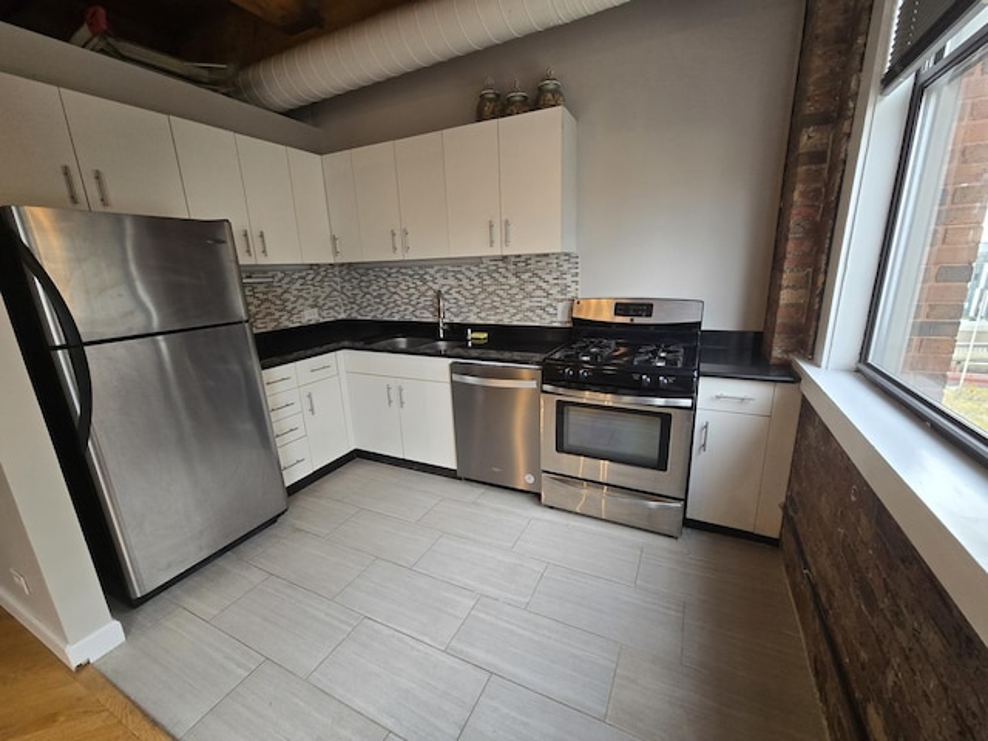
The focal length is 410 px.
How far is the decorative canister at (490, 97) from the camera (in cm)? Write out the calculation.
Opposite edges: (489, 79), (486, 120)
True size ≈ 24.5 cm
Size in the image = √((489 - 486)² + (120 - 79)²) = 41 px
Depth = focal length · true size / size in the image = 410 · 24.5 / 41 = 245.0 cm
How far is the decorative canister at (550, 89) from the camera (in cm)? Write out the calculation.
Opposite edges: (549, 70), (549, 108)
True size ≈ 21.4 cm
Size in the image = 108 - 70 = 38 px
Depth = focal length · true size / size in the image = 410 · 21.4 / 38 = 230.9 cm
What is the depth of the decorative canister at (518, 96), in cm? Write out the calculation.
Opposite edges: (515, 80), (515, 115)
True size ≈ 19.8 cm
Size in the image = 115 - 80 = 35 px
Depth = focal length · true size / size in the image = 410 · 19.8 / 35 = 231.9 cm
